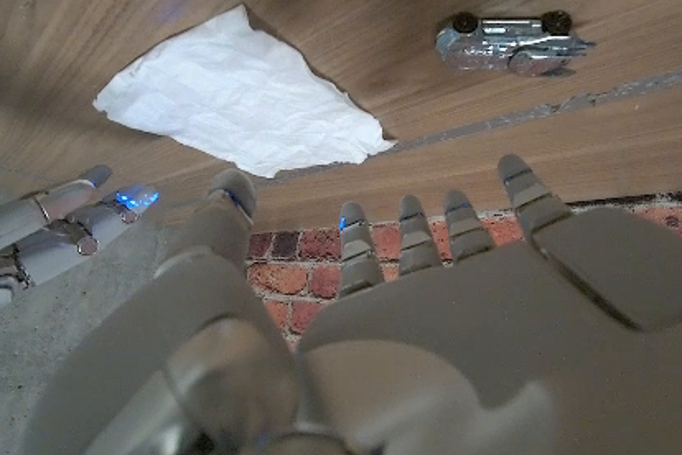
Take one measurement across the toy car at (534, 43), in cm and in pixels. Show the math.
True size ≈ 7.5 cm
Edges: (437, 45), (593, 42)
Size in pixels = √((593 - 437)² + (45 - 42)²) = 156 px
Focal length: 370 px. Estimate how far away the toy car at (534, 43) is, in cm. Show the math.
Distance from the camera = focal length · true size / size in pixels = 370 · 7.5 / 156 = 17.8 cm
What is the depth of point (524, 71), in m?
0.197
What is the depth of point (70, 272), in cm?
73.4
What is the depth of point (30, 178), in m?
0.534
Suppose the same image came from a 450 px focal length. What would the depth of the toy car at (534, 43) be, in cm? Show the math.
Distance from the camera = focal length · true size / size in pixels = 450 · 7.5 / 156 = 21.6 cm
